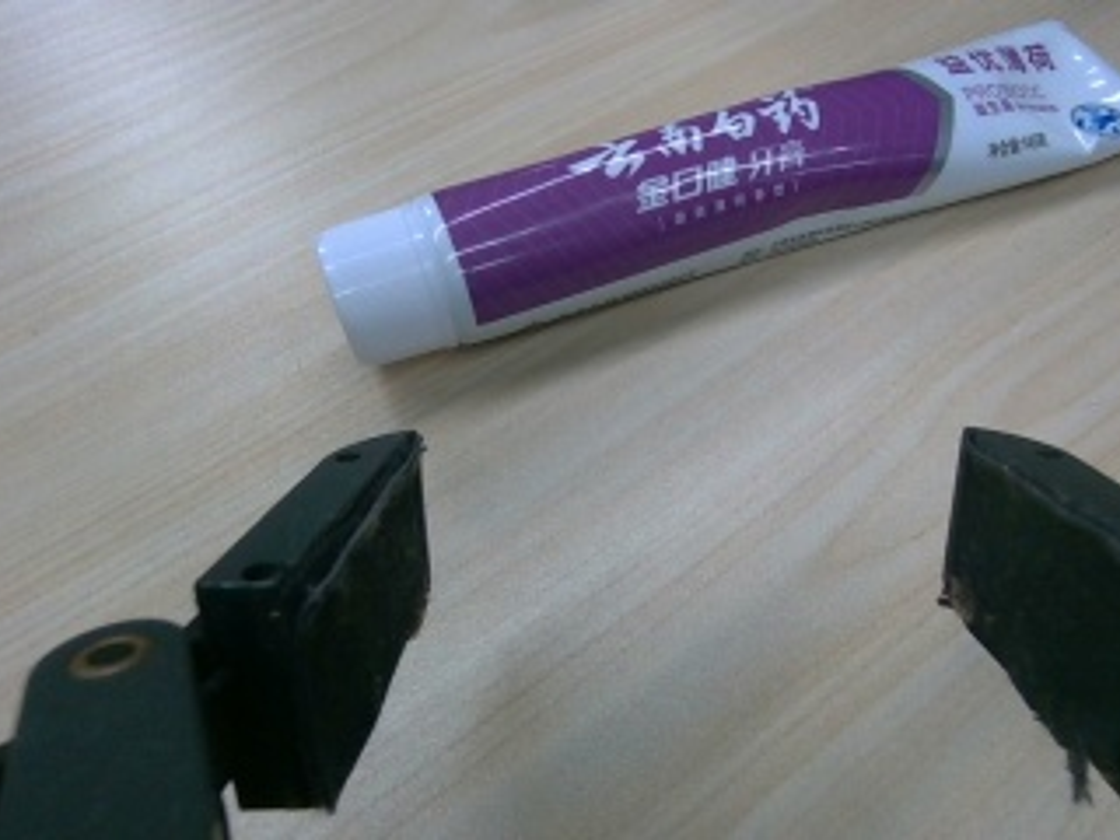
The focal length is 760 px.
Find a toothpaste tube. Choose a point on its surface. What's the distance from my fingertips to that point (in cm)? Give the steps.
Where the fingertips would meet: pixel (694, 470), depth ≈ 11.4 cm
Toothpaste tube: pixel (785, 169), depth ≈ 15.2 cm
Ahead = object depth - fingertip depth = 15.2 - 11.4 = 3.8 cm
Right of the fingertips ≈ 2.2 cm
Down from the fingertips ≈ -5.8 cm
Total distance = sqrt(ahead^2 + right^2 + down^2) = sqrt(3.8^2 + 2.2^2 + (-5.8)^2) = 7.3 cm
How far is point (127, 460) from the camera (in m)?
0.15
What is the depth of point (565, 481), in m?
0.14
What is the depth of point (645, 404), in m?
0.15
